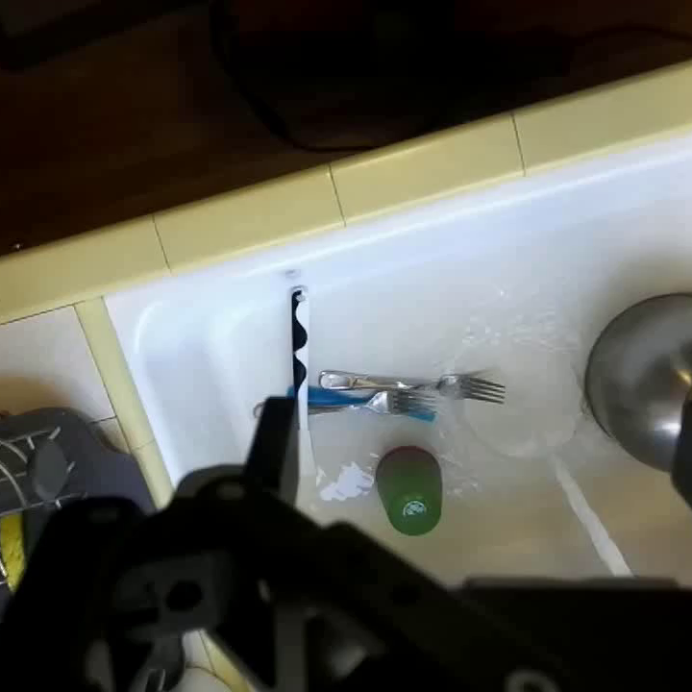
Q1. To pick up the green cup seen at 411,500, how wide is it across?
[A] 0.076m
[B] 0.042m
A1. A

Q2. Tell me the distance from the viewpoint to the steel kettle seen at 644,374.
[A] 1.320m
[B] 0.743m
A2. B

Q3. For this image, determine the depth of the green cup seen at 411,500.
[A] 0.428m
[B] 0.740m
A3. B

